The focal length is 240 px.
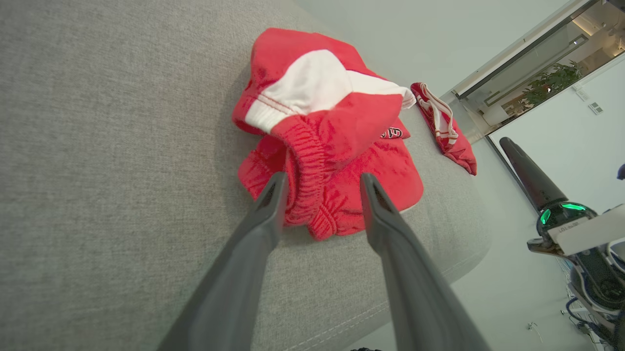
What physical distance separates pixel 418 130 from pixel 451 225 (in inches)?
6.92

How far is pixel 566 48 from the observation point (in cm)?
276.7

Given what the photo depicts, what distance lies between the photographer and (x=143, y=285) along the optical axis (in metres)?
0.104

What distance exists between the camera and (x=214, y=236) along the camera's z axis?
0.429 ft

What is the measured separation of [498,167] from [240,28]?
317.6 cm

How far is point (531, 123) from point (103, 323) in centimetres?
363.1

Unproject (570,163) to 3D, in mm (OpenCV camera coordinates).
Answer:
(2587, -28, 2273)

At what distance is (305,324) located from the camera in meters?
0.148

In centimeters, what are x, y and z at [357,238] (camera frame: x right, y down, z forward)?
(3.7, 6.1, 20.1)

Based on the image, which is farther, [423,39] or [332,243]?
[423,39]

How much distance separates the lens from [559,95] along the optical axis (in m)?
2.453

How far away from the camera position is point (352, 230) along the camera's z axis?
172 mm

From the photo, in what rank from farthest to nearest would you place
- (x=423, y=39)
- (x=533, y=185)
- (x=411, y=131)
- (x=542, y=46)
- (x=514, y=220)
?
(x=542, y=46)
(x=514, y=220)
(x=423, y=39)
(x=411, y=131)
(x=533, y=185)

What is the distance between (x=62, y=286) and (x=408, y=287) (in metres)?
0.128

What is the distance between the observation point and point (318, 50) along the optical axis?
17.9 centimetres

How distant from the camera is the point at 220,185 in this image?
0.143 m

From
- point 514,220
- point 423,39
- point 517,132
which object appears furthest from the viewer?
point 517,132

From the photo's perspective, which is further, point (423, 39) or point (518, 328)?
point (518, 328)

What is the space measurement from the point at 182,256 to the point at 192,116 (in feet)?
0.277

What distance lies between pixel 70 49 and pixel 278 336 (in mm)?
197

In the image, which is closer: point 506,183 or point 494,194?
point 494,194

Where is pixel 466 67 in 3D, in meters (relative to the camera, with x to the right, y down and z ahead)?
(0.697, -0.455, 1.065)

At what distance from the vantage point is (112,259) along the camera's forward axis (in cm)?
10.0
